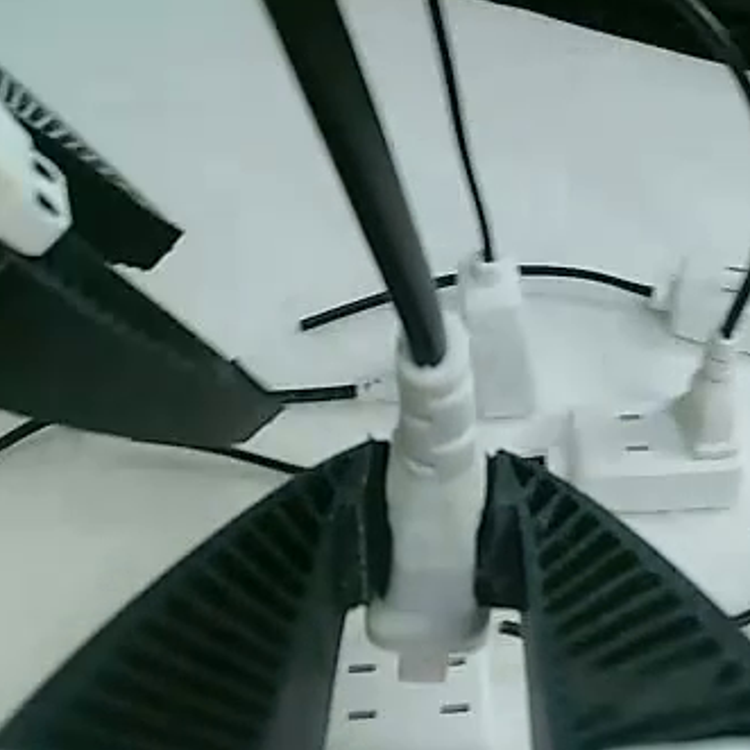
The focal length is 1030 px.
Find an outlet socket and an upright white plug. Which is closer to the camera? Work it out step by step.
Outlet socket: at (408, 714), depth: about 25.5 cm
Upright white plug: at (429, 413), depth: about 11.5 cm
Comparison: 11.5 < 25.5
Answer: upright white plug
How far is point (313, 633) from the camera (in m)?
0.100
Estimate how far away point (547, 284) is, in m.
0.377
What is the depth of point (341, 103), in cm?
8.5
